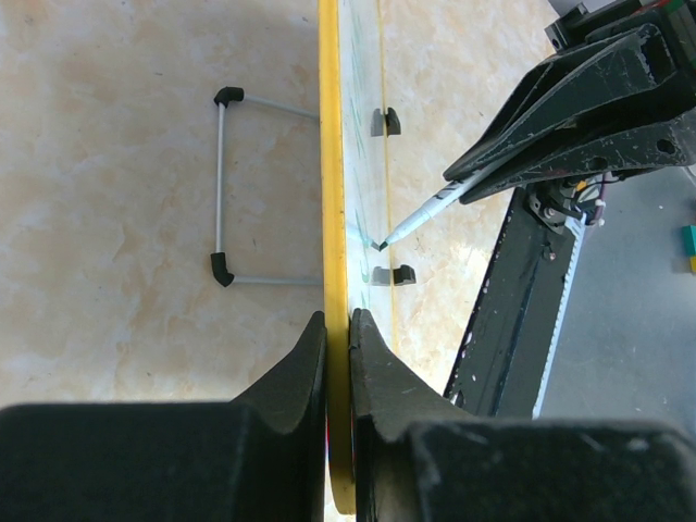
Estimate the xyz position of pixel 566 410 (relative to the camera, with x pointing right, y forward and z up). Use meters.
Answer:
(0.250, 0.539, -0.172)

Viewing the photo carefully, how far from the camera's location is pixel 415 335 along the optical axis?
0.44 meters

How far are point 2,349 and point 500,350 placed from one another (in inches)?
17.03

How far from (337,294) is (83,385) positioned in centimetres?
23.7

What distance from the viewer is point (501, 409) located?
481 millimetres

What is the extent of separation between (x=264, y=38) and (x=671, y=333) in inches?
27.80

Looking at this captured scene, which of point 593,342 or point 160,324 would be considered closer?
point 160,324

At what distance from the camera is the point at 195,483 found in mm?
36

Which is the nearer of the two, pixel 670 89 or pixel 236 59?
pixel 670 89

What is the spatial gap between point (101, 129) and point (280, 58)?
168mm

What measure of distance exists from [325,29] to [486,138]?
0.15 meters

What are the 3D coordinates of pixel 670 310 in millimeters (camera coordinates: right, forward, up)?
(494, 720, -76)

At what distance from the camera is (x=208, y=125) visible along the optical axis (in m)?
0.36

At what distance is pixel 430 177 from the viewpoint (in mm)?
489

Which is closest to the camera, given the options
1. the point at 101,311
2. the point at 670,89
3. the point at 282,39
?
the point at 670,89

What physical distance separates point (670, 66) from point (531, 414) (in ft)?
1.35

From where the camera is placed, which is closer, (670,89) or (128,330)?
(670,89)

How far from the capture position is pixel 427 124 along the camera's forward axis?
1.644 feet

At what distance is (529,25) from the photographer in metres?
0.65

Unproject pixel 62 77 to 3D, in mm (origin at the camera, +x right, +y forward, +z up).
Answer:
(-193, 311, 124)

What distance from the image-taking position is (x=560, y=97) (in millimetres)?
211

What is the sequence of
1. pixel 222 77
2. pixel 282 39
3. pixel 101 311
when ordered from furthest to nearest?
pixel 282 39
pixel 222 77
pixel 101 311

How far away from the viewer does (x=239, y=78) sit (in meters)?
0.39
